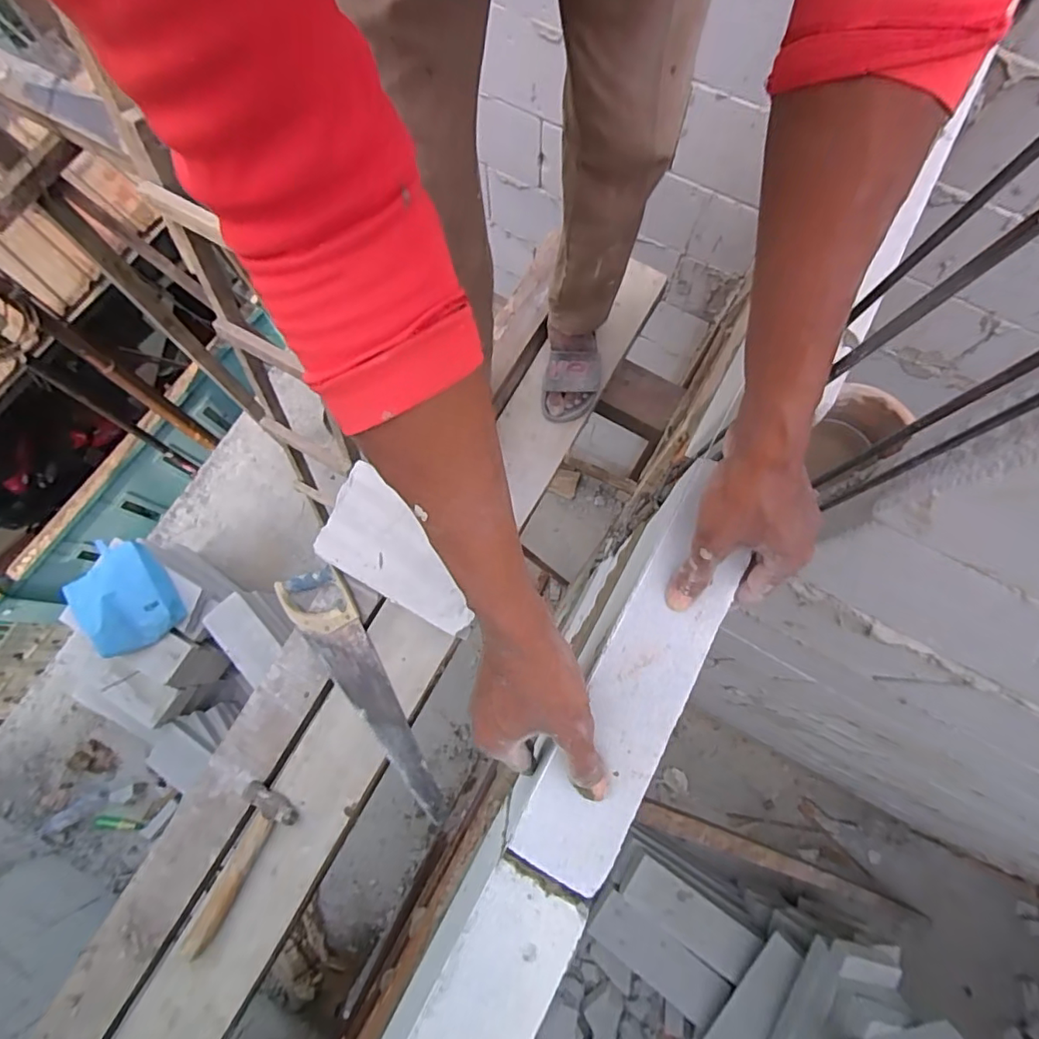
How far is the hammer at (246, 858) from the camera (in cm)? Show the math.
Opposite edges: (288, 799), (182, 950)
Physical size across the view: about 32.3 cm
Size in the image = sqrt((288 - 182)^2 + (950 - 799)^2) = 184 px
Focal length: about 540 px
Distance = focal length * physical size / size in the image = 540 * 32.3 / 184 = 94.8 cm
